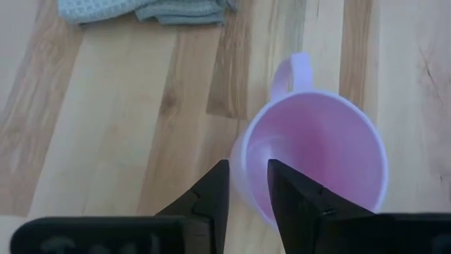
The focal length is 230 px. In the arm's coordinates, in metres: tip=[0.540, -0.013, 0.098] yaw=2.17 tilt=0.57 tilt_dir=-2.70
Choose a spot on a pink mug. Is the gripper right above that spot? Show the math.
Pink mug: at (311, 130)
Spot straight below the gripper: (225, 171)
Error right in the image ≈ 0.062 m
Error up in the image ≈ 0.030 m
Image right, in the arm's axes = (cos(yaw), sin(yaw)) = (cos(2.17), sin(2.17)) = (-0.564, 0.826)
Image up, in the arm's axes = (-sin(yaw), cos(yaw)) = (-0.826, -0.564)
Move = error right * image right + error up * image up = 0.062 * (-0.564, 0.826) + 0.030 * (-0.826, -0.564) = (-0.060, 0.034) m
Target = tip + move = (0.540, -0.013) + (-0.060, 0.034) = (0.480, 0.021) m
Distance to move = sqrt((-0.060)^2 + 0.034^2) = 0.069 m
Lined up (within 0.02 m)? 0.069 >= 0.02, so no
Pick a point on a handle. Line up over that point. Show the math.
Handle: at (294, 69)
Spot straight below the gripper: (225, 171)
Error right in the image ≈ 0.036 m
Error up in the image ≈ 0.064 m
Image right, in the arm's axes = (cos(yaw), sin(yaw)) = (cos(2.17), sin(2.17)) = (-0.564, 0.826)
Image up, in the arm's axes = (-sin(yaw), cos(yaw)) = (-0.826, -0.564)
Move = error right * image right + error up * image up = 0.036 * (-0.564, 0.826) + 0.064 * (-0.826, -0.564) = (-0.073, -0.006) m
Target = tip + move = (0.540, -0.013) + (-0.073, -0.006) = (0.467, -0.019) m
Distance to move = sqrt((-0.073)^2 + (-0.006)^2) = 0.073 m
Lined up to begin with (within 0.02 m)? 0.073 >= 0.02, so no
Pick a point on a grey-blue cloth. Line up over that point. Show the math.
Grey-blue cloth: at (174, 11)
Spot straight below the gripper: (225, 171)
Error right in the image ≈ -0.053 m
Error up in the image ≈ 0.154 m
Image right, in the arm's axes = (cos(yaw), sin(yaw)) = (cos(2.17), sin(2.17)) = (-0.564, 0.826)
Image up, in the arm's axes = (-sin(yaw), cos(yaw)) = (-0.826, -0.564)
Move = error right * image right + error up * image up = -0.053 * (-0.564, 0.826) + 0.154 * (-0.826, -0.564) = (-0.097, -0.131) m
Target = tip + move = (0.540, -0.013) + (-0.097, -0.131) = (0.443, -0.144) m
Distance to move = sqrt((-0.097)^2 + (-0.131)^2) = 0.163 m
Lined up to begin with (within 0.02 m)? 0.163 >= 0.02, so no
